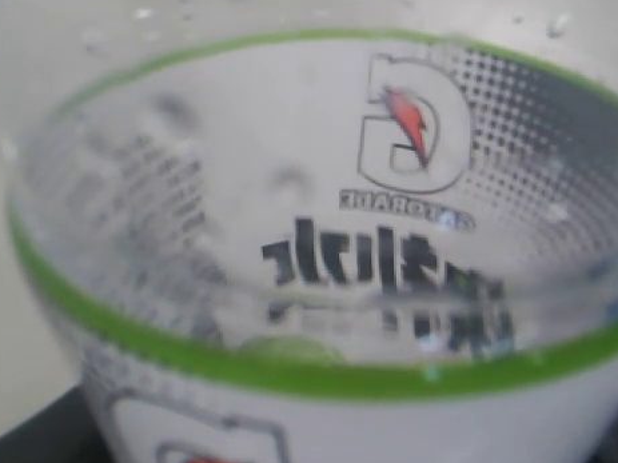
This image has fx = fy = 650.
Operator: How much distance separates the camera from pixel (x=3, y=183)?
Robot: Roughly 12.4 inches.
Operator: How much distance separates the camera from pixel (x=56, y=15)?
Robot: Roughly 16.1 inches.
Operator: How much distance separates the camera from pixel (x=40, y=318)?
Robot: Roughly 9.7 inches.
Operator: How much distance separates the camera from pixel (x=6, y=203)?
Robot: Roughly 12.0 inches.
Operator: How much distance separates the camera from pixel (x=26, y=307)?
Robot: Roughly 9.9 inches.
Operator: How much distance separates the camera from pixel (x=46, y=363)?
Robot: Roughly 9.1 inches.
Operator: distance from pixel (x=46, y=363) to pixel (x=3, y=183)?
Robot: Roughly 4.7 inches.
